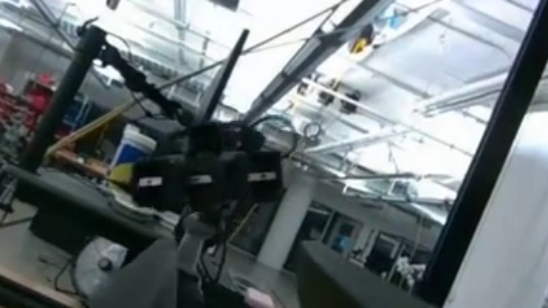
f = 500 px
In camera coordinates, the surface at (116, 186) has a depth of 140 cm.
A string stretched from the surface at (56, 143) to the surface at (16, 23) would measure 418 cm.
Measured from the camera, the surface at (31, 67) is 471 cm away.
